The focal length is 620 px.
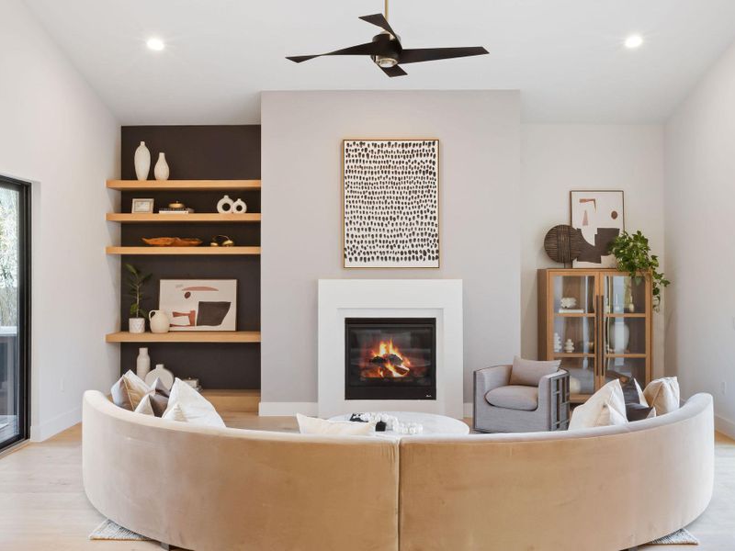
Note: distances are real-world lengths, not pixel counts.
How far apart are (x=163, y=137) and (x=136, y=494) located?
4294 millimetres

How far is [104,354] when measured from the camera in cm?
595

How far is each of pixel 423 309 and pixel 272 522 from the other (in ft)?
10.4

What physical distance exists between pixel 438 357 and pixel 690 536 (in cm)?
282

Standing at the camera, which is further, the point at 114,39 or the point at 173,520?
the point at 114,39

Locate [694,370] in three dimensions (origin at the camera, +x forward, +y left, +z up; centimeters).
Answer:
(556, -298, -87)

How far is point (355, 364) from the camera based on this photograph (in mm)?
5637

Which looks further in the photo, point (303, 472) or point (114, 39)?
point (114, 39)

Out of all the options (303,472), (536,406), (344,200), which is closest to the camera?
(303,472)

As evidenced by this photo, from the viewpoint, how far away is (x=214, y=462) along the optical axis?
8.92 feet

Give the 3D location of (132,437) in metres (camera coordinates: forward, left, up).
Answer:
(2.97, 1.12, -0.77)

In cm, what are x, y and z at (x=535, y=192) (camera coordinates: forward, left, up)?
(629, -172, 85)

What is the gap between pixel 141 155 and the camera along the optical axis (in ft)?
19.9

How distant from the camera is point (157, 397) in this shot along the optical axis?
3289mm

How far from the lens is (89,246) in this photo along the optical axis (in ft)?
18.7

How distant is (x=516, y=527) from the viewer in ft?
8.44

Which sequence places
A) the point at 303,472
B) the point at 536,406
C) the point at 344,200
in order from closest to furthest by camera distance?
1. the point at 303,472
2. the point at 536,406
3. the point at 344,200

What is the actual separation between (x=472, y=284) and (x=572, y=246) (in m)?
1.23

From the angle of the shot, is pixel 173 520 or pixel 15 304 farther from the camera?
pixel 15 304

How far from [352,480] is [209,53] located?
397 cm

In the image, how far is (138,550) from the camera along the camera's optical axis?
2.91 meters

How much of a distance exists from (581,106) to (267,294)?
3477 millimetres

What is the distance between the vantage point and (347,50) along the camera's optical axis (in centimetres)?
325
